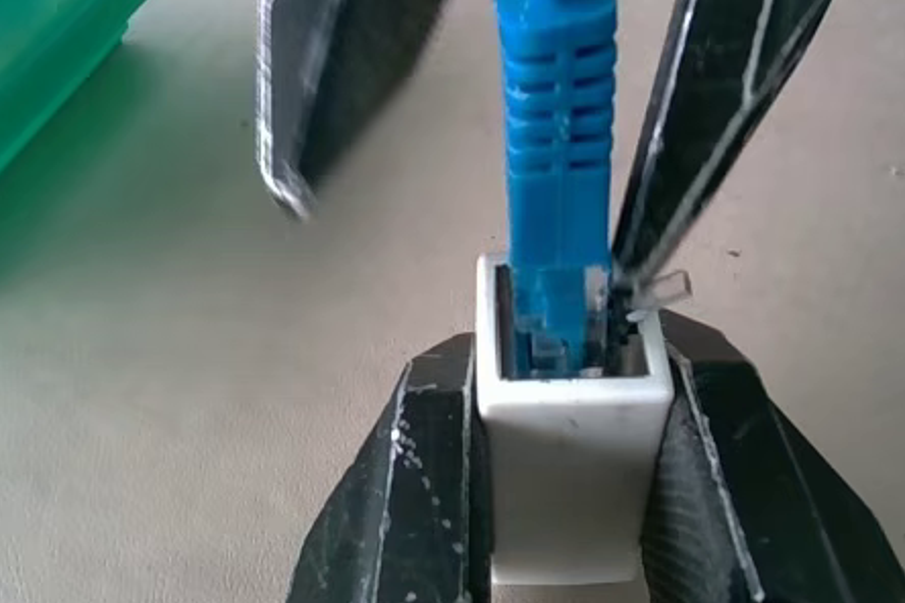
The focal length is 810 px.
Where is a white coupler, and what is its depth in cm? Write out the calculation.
Location: (573, 473)
Edge pixels: (482, 418), (665, 418)
Size in pixels = 665 - 482 = 183 px
Physical size ~ 1.7 cm
Depth = focal length * physical size / size in pixels = 810 * 1.7 / 183 = 7.5 cm
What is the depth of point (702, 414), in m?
0.070
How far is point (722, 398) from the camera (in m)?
0.071
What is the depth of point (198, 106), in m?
0.160
